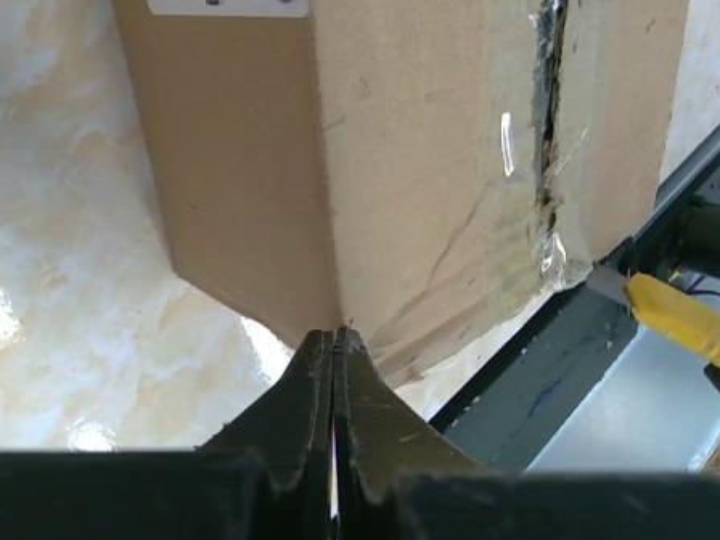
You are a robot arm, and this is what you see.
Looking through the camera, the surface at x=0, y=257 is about 18.6 centimeters away.
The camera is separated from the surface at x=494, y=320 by 19.0 centimeters.
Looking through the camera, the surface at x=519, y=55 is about 15.9 centimeters away.
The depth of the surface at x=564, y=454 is 56.1 centimeters.
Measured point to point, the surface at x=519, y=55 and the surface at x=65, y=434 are 19.5 centimeters apart.
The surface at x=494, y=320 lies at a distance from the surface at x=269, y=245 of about 7.3 centimeters.
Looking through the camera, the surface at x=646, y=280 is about 22.3 centimeters away.
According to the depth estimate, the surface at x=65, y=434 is 22.1 centimeters from the camera.
